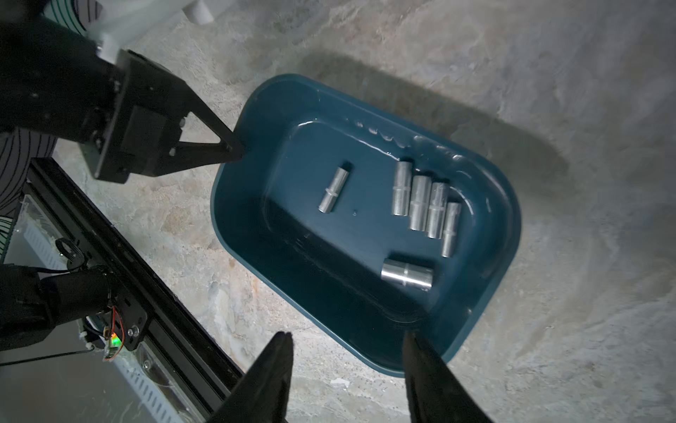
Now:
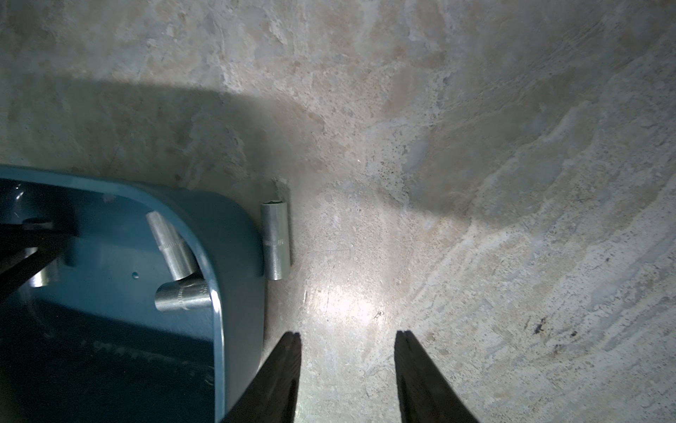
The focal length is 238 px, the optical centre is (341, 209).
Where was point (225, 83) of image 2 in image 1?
[498, 112]
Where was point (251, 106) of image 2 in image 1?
[512, 134]
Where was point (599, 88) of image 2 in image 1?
out of view
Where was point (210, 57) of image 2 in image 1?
[495, 92]
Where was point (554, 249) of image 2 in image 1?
out of view
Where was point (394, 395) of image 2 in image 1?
[532, 400]
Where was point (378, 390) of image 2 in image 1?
[518, 389]
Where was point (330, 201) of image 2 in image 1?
[546, 224]
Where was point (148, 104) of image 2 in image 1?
[429, 104]
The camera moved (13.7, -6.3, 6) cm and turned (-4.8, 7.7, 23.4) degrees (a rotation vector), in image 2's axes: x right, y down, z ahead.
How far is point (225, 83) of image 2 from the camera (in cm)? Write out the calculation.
Match in image 1: (498, 112)
Lens distortion: small, but non-square pixels can throw off triangulation
Estimated depth: about 15.0 cm
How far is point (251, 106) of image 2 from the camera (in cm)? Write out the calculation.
Match in image 1: (512, 134)
Lens distortion: small, but non-square pixels can throw off triangulation
Estimated depth: about 15.0 cm
